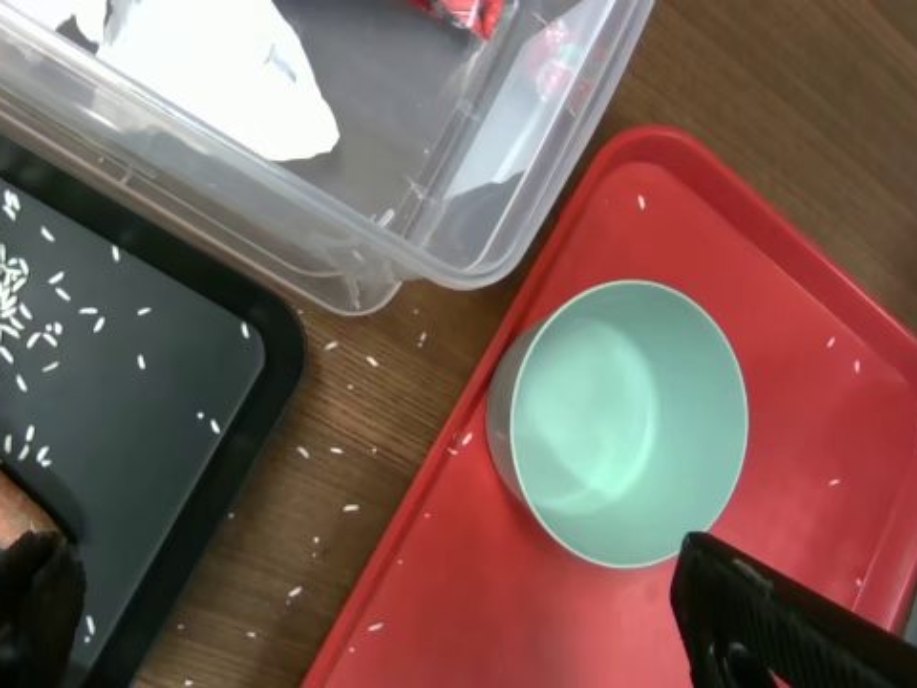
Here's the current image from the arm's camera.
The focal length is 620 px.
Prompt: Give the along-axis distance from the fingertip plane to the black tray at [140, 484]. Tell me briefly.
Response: About 12.5 cm, forward only.

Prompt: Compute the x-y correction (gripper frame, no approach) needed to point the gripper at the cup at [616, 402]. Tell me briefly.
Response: It's 11.9 cm right and 8.8 cm down.

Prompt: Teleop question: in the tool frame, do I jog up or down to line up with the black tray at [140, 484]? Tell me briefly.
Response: Shift down.

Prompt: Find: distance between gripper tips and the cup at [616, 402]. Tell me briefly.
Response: About 24.4 cm straight-line.

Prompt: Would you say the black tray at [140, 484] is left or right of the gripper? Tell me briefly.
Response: Easy: left.

